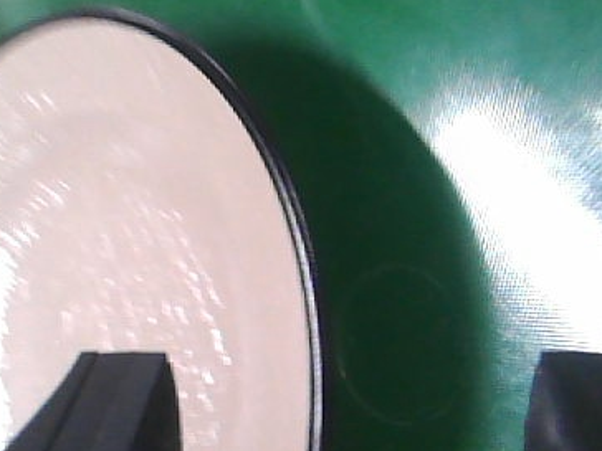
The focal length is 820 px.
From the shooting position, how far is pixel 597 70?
189mm

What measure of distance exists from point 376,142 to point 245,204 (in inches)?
1.64

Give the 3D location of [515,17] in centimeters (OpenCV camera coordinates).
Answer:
(5.4, -5.3, 20.3)

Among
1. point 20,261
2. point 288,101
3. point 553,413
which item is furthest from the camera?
point 20,261

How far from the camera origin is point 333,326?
236mm

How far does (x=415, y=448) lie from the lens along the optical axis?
22.0 centimetres

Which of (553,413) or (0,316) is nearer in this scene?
(553,413)

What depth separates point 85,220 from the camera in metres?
0.28

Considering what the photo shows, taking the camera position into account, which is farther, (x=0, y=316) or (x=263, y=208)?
(x=0, y=316)

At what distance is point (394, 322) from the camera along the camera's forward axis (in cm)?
22.4

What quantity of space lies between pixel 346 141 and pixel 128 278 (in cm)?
8.6

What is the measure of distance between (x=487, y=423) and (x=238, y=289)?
0.07m

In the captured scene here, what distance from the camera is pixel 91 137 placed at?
0.27 m

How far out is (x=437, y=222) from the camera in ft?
0.71

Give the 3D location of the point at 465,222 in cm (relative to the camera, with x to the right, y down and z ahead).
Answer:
(4.3, -0.1, 21.1)

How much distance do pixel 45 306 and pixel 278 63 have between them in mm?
121

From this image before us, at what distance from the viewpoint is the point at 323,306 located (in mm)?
189

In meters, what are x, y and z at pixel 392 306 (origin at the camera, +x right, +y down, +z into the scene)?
(0.025, 0.022, 0.224)

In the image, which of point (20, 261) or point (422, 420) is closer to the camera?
point (422, 420)

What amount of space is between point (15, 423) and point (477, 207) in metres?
0.19

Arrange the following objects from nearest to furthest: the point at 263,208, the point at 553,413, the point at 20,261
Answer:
the point at 553,413, the point at 263,208, the point at 20,261

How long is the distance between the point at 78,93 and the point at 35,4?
9.3 cm

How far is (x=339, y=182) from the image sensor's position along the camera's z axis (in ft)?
0.77
